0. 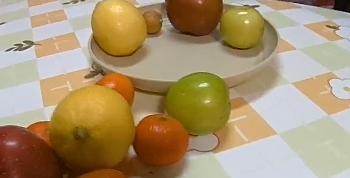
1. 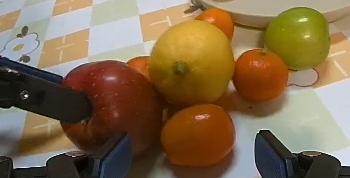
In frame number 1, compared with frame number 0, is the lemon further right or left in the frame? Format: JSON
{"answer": "right"}

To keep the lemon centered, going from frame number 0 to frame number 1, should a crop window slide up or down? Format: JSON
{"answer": "up"}

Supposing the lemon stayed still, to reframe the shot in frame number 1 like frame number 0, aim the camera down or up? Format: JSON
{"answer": "up"}

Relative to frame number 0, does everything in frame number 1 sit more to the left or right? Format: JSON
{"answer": "right"}

